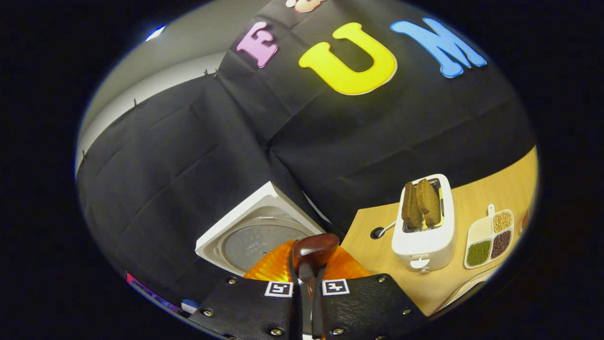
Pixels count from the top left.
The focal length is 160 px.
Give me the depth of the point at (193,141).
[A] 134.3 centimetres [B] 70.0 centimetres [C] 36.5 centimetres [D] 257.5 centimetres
[B] 70.0 centimetres
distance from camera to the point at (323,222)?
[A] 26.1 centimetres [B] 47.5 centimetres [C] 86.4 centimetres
[C] 86.4 centimetres
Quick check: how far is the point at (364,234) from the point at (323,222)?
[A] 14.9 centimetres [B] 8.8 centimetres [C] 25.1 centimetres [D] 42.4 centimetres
[D] 42.4 centimetres
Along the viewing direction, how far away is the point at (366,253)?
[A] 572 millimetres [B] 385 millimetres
[B] 385 millimetres
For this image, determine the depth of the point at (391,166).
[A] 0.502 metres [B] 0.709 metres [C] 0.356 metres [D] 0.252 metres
[A] 0.502 metres
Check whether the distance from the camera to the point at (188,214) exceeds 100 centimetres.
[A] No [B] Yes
[A] No
